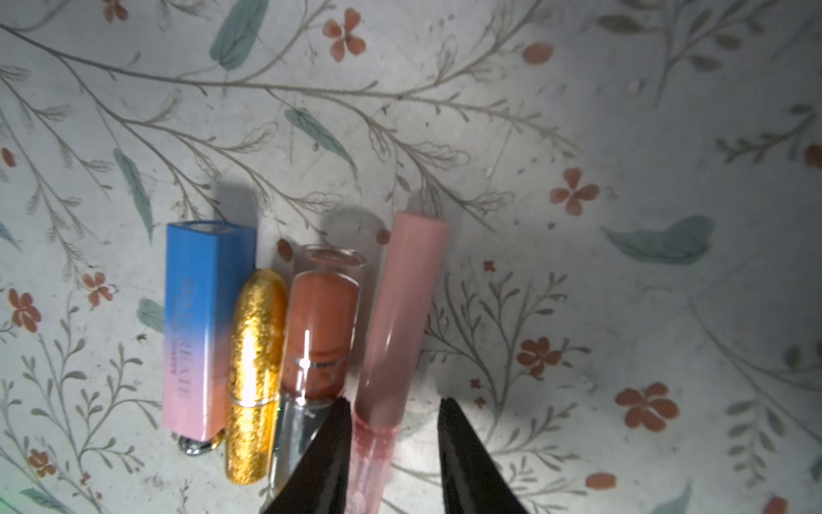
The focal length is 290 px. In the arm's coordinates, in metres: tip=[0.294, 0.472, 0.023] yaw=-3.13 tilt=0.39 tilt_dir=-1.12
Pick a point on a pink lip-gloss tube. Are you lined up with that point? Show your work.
Pink lip-gloss tube: at (378, 377)
Spot straight below the gripper: (401, 416)
Gap right in the image ≈ -0.007 m
Gap up in the image ≈ 0.015 m
Image right, in the arm's axes = (cos(yaw), sin(yaw)) = (cos(-3.13), sin(-3.13)) = (-1.000, -0.012)
Image up, in the arm's axes = (-sin(yaw), cos(yaw)) = (0.012, -1.000)
Move = gap right × image right + gap up × image up = -0.007 × (-1.000, -0.012) + 0.015 × (0.012, -1.000) = (0.007, -0.015) m
Target = tip + move = (0.294, 0.472) + (0.007, -0.015) = (0.301, 0.457) m
Distance to move = √(0.007² + (-0.015)²) = 0.017 m
Lined up (within 0.02 m)? 0.017 < 0.02, so yes
